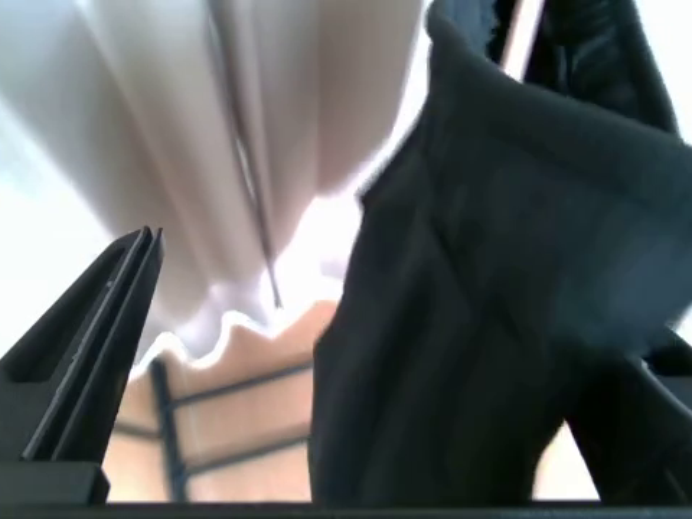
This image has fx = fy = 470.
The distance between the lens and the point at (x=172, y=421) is 112.3 cm.
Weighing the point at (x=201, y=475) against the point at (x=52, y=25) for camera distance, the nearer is the point at (x=52, y=25).
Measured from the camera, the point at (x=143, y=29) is 42.4 cm away.
